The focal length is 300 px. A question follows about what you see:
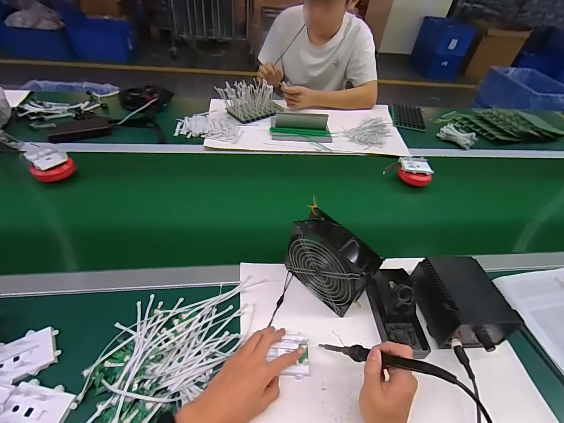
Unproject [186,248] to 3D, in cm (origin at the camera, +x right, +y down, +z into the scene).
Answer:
(-32.9, 12.8, 101.7)

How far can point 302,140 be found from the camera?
0.941 m

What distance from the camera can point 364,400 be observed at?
385 mm

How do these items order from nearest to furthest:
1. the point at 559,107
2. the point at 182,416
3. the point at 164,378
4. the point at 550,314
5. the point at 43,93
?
the point at 182,416, the point at 164,378, the point at 550,314, the point at 43,93, the point at 559,107

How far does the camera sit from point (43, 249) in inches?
41.13

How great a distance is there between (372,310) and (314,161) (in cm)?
58.7

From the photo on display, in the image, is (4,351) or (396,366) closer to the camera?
(396,366)

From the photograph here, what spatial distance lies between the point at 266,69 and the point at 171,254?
0.713 metres

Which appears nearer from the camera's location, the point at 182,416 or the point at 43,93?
the point at 182,416

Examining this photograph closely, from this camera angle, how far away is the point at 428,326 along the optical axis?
20.91 inches

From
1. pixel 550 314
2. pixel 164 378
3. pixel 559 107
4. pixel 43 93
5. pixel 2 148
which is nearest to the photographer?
pixel 164 378

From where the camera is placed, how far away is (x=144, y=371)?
1.432 ft

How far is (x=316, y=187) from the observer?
105.5cm

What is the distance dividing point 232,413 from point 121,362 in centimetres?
19.7

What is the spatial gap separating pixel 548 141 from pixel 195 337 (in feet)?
4.242

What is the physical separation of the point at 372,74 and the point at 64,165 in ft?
3.444

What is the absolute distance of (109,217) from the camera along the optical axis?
88.1cm

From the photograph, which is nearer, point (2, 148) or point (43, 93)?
point (2, 148)

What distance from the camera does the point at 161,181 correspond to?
909mm

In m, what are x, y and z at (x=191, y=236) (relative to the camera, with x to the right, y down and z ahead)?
(-0.311, 0.086, 1.012)

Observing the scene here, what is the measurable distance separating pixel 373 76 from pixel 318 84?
0.221 m

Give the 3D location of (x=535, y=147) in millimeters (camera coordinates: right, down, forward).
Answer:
(902, -228, 1051)

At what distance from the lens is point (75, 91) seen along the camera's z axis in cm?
135.7
